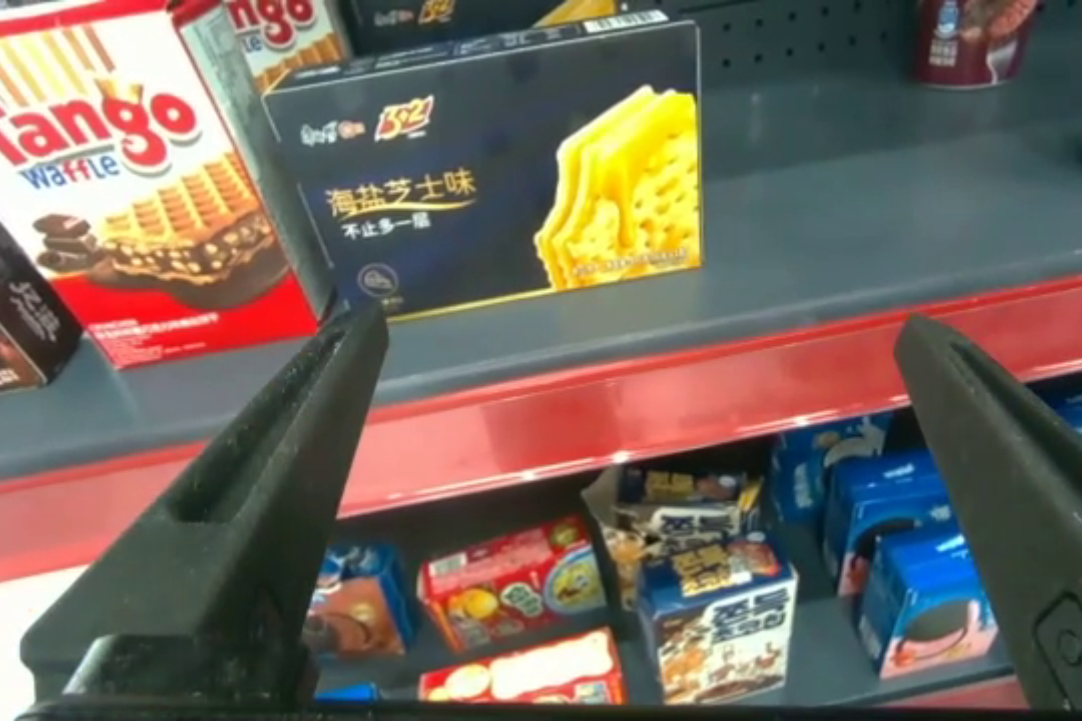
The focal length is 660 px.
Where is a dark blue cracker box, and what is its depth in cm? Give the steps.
Pixel: (491, 173)
Edge pixels: (305, 202), (700, 135)
Apparent span = sqrt((700 - 305)^2 + (202 - 135)^2) = 401 px
Real span ≈ 15.3 cm
Distance from the camera = focal length * real span / apparent span = 660 * 15.3 / 401 = 25.2 cm
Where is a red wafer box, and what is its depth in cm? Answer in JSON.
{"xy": [129, 181], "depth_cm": 23.8}
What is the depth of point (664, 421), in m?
0.252
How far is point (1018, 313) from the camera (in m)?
0.260
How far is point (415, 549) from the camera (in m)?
0.549
